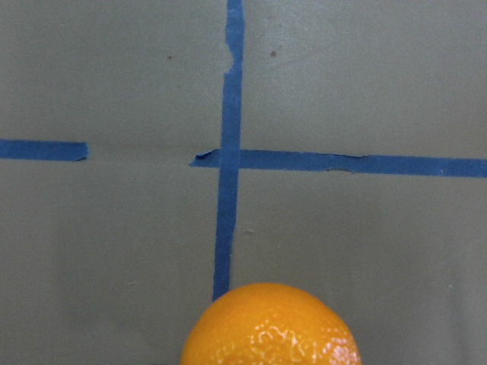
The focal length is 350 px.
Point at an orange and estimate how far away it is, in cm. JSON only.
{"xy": [266, 323], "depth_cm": 12.7}
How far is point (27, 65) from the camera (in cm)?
18.2
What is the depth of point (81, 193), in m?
0.177
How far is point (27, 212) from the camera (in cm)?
17.5
